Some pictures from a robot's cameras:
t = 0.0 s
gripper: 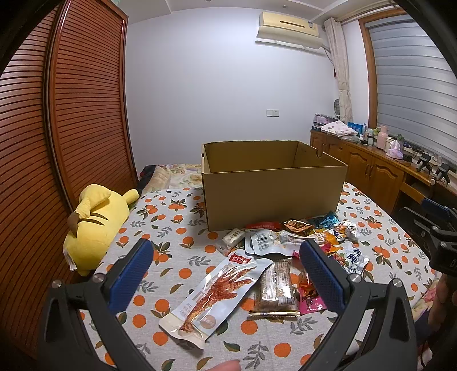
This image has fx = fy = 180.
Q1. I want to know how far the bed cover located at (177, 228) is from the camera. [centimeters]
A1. 34.8 cm

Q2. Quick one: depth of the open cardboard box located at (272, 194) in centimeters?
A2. 31.4 cm

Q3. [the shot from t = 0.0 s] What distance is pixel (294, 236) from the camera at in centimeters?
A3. 27.6 cm

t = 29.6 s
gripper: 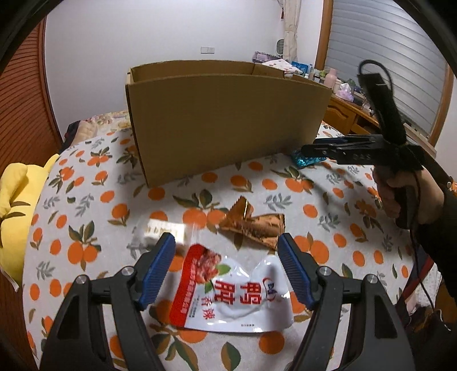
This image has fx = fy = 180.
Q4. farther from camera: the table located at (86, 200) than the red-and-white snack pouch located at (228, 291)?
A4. yes

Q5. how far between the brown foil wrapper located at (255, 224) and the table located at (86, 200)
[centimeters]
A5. 20.6 cm

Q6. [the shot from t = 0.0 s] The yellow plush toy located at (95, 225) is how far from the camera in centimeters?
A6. 42.0 cm

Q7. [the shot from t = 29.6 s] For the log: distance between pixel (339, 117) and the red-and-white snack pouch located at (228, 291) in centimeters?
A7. 151.4 cm

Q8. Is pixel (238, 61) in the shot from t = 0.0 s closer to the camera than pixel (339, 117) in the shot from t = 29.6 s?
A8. no

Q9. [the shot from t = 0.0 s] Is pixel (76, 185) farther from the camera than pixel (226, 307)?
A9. yes

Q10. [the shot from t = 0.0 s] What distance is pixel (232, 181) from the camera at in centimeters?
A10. 29.0 cm

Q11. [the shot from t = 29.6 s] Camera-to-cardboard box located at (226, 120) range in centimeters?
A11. 18.2 cm

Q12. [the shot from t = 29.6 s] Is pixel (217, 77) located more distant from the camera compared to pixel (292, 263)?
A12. yes

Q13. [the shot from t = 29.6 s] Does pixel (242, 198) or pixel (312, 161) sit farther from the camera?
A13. pixel (312, 161)

